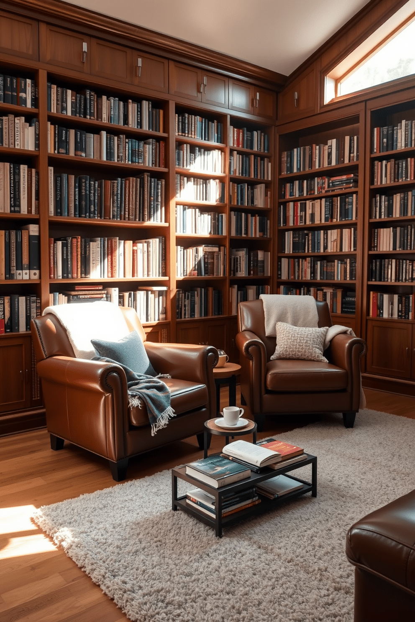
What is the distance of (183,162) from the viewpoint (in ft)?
15.4

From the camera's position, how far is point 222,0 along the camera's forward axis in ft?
13.9

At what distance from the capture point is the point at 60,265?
3.96 metres

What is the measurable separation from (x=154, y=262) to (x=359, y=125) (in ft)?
7.56

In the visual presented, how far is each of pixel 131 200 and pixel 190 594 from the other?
3.17 m

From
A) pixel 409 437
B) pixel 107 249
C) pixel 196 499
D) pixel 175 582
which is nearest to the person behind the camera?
pixel 175 582

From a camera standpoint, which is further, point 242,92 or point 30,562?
point 242,92

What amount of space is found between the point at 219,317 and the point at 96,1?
9.16 feet

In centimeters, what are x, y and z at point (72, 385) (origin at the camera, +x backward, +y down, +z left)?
(-300, 43, 77)

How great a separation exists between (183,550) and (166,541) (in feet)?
0.33

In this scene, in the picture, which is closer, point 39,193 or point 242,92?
point 39,193

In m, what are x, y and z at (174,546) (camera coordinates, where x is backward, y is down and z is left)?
(-2.18, 0.98, 0.14)

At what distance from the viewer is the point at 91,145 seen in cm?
408

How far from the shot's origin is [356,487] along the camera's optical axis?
2727mm

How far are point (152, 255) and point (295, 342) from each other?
1.45 m

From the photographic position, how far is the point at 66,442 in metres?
3.55

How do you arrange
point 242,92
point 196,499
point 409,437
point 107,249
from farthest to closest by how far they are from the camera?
1. point 242,92
2. point 107,249
3. point 409,437
4. point 196,499

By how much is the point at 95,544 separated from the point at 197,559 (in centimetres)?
44

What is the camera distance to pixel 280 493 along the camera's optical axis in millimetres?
2490

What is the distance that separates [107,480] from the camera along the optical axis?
2885 mm

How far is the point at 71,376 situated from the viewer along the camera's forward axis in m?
2.99

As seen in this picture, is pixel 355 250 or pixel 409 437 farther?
pixel 355 250

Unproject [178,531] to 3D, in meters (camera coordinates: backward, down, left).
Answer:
(-2.29, 0.97, 0.13)
